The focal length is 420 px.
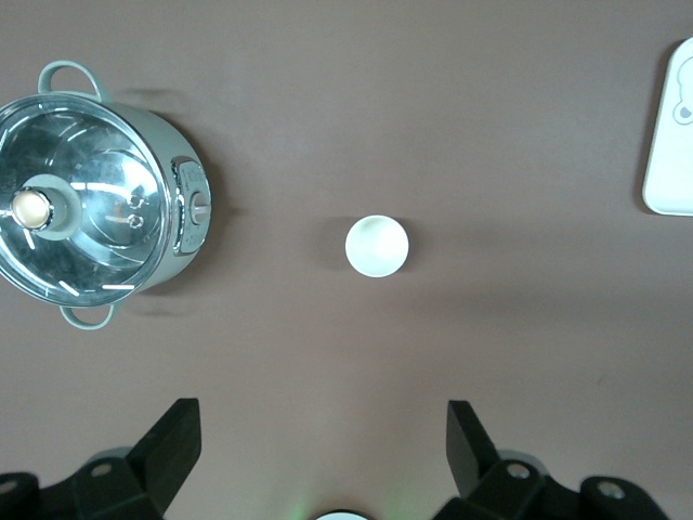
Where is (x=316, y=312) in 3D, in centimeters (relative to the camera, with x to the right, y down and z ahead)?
(-4.9, 7.1, 62.5)

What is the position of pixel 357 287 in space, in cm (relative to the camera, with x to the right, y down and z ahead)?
(1.2, 3.3, 61.4)

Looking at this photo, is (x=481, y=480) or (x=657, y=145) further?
(x=657, y=145)

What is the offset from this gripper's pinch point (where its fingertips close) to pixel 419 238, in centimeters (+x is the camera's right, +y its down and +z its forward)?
(10.9, -9.9, 43.0)

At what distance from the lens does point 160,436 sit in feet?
0.407

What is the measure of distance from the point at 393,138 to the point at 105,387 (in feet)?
1.942

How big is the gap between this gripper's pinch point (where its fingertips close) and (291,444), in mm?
563

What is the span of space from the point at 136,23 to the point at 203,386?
1.728 feet

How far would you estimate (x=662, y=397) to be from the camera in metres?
0.623

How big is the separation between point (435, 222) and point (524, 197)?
125 mm

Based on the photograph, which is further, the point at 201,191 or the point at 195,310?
the point at 195,310

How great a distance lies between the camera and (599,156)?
1.834ft

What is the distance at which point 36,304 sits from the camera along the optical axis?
0.646 m

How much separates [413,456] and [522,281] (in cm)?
32.5

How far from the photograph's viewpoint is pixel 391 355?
633 millimetres

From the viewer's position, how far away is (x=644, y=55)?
53.1 centimetres

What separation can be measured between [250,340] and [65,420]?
351mm

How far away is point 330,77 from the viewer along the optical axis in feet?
1.824

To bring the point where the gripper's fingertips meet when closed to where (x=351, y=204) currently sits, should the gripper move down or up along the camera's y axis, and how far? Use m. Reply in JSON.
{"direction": "up", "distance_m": 0.147}

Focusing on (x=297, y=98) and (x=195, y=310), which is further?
(x=195, y=310)

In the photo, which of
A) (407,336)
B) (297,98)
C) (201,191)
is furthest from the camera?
(407,336)

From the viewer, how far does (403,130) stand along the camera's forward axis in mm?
566

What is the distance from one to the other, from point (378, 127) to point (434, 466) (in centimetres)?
52.7

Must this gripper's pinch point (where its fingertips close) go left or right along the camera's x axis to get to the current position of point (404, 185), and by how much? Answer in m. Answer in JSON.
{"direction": "right", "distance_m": 0.086}

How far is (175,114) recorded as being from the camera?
0.576 meters

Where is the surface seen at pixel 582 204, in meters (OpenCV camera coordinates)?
(0.319, -0.083, 0.573)

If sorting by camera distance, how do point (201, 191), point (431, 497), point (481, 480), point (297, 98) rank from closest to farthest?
point (481, 480) → point (201, 191) → point (297, 98) → point (431, 497)
